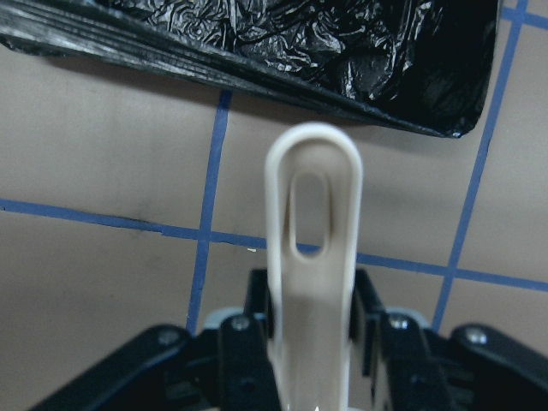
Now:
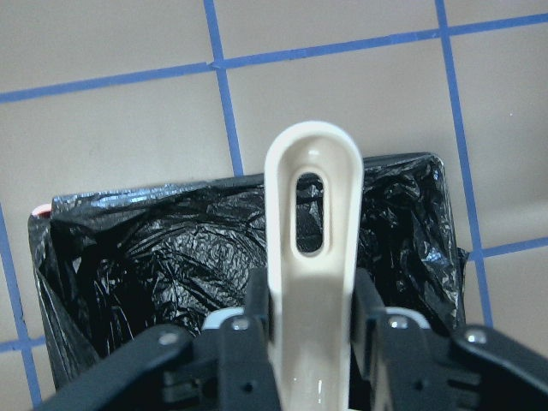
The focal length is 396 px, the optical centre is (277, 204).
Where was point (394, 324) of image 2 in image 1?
on the gripper
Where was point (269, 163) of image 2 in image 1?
moved
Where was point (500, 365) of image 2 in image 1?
on the gripper
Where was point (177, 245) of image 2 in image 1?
out of view
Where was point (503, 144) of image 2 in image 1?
out of view
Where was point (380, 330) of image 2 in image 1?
on the gripper
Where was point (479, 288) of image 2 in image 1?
[508, 53]
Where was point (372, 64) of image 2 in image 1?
out of view
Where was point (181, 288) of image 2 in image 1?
out of view
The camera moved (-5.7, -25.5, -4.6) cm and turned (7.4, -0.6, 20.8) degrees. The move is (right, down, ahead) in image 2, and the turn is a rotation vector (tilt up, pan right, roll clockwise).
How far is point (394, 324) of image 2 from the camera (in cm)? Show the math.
In image 1: it moves with the camera, so can't triangulate
Depth by eye: about 10.8 cm
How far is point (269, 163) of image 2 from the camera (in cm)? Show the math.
In image 1: it moved, so can't triangulate
Depth by eye: about 14.1 cm
